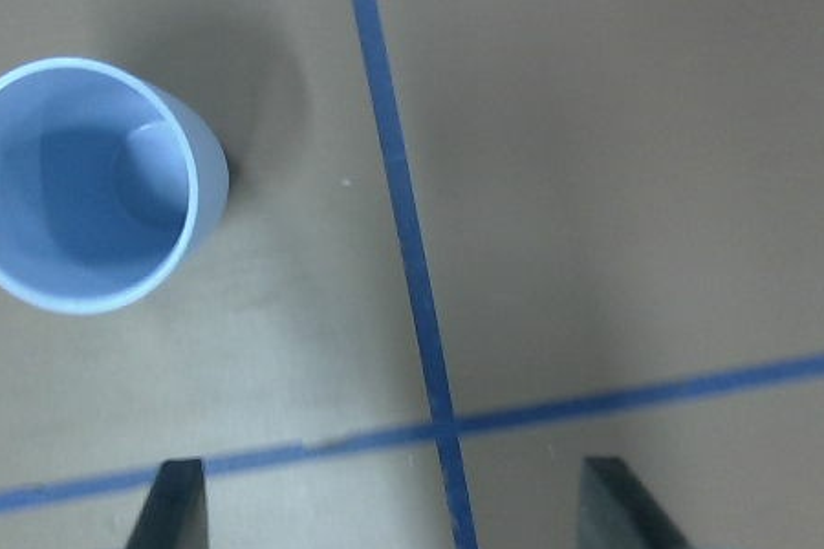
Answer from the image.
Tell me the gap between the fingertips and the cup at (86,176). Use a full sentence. The straight-line distance between the gripper tips and the cup at (86,176) is 233 millimeters.
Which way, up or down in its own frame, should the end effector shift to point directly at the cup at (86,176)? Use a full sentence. In the end effector's frame, pointing straight at the cup at (86,176) requires the gripper to move up.
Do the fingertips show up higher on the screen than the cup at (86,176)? No.
